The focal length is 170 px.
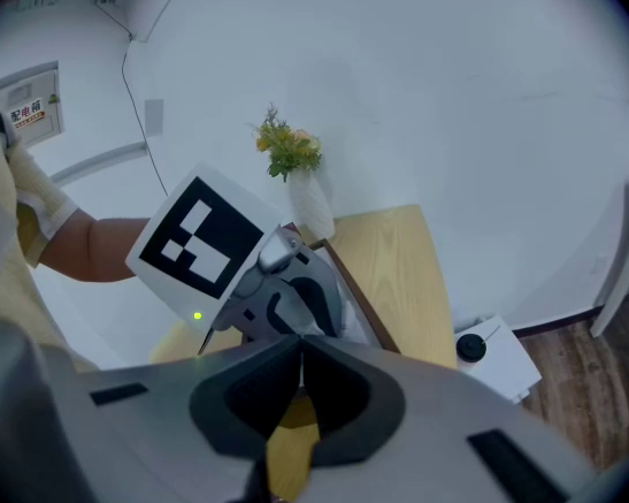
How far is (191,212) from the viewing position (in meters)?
0.079

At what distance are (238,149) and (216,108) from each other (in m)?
0.190

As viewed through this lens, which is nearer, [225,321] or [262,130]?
[225,321]

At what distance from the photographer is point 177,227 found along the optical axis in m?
0.076

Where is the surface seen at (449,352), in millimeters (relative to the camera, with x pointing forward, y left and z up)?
(147, -146, -108)

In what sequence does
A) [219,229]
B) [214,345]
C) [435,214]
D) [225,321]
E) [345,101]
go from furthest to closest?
[435,214], [345,101], [214,345], [225,321], [219,229]

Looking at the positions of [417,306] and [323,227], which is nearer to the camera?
[417,306]

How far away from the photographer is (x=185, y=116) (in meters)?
0.524

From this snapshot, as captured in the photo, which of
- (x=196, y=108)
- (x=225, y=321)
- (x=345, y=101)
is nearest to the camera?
(x=225, y=321)

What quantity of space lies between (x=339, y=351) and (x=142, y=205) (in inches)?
44.08

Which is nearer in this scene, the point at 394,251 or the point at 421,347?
the point at 421,347

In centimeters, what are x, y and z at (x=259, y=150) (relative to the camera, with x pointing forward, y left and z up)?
(34.0, 12.0, 22.6)

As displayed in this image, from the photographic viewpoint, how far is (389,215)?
1.439ft

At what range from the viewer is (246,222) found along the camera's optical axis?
0.325ft

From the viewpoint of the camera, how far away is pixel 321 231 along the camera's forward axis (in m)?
0.445

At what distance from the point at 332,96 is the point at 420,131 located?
23.9 cm

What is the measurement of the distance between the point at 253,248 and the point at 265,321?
7.2 centimetres

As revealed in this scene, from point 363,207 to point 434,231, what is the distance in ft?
0.720

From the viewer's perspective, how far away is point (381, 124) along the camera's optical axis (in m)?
0.368

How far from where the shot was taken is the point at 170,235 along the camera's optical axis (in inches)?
2.95

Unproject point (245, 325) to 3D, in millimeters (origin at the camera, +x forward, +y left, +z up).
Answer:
(131, 57, -62)

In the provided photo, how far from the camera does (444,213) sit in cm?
42.3

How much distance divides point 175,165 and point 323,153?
778 mm
